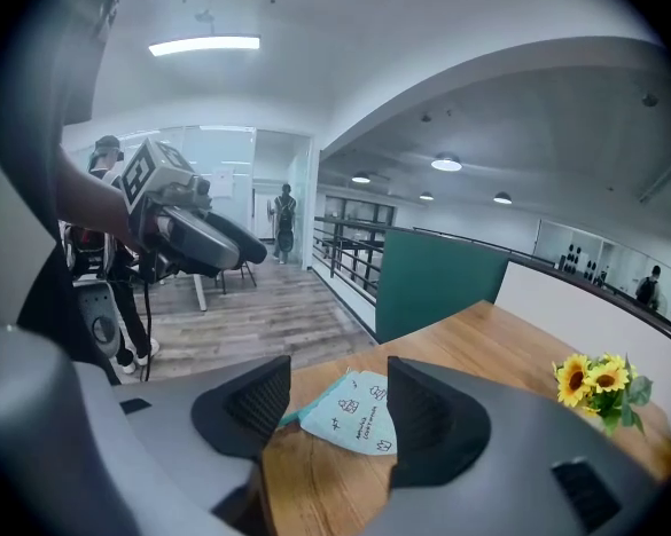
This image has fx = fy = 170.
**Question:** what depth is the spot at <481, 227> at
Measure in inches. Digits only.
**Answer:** 170.9

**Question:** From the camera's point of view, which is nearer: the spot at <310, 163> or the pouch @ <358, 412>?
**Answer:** pouch @ <358, 412>

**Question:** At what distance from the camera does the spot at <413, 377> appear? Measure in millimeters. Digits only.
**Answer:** 64

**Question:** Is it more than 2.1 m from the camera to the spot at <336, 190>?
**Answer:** yes

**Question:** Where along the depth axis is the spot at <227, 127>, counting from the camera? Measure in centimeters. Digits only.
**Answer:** 193.0

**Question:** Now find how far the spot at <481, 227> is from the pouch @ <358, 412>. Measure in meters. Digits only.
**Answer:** 6.266

